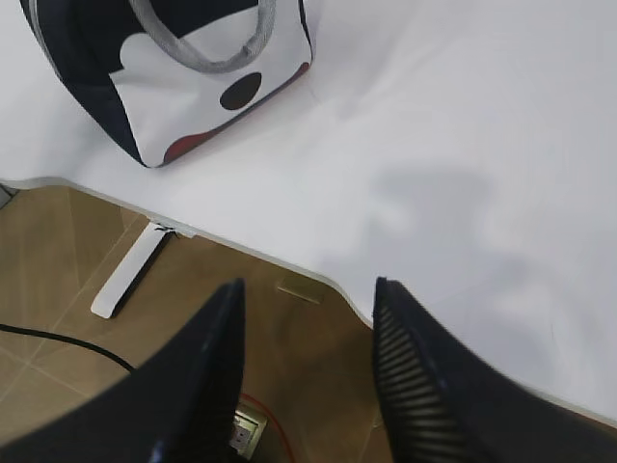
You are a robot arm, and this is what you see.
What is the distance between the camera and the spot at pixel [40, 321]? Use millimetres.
around 1283 mm
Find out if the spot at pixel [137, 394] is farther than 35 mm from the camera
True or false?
true
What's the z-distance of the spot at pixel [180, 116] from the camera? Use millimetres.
around 455 mm
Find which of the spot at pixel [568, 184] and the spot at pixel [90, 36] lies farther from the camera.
the spot at pixel [568, 184]
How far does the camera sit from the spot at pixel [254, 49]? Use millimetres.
around 421 mm
